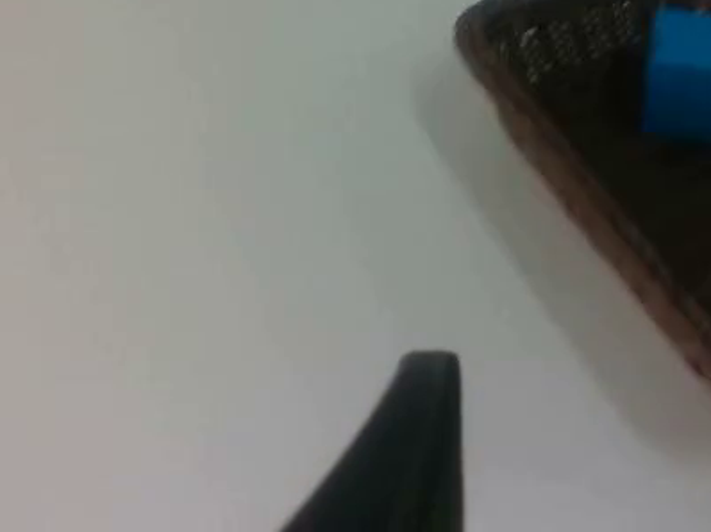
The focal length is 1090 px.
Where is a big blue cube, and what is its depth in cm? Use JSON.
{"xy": [695, 74], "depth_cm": 57.4}
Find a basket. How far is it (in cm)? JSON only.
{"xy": [627, 252], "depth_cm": 48.9}
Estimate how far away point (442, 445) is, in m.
0.128
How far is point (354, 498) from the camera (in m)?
0.111
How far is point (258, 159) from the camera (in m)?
0.615
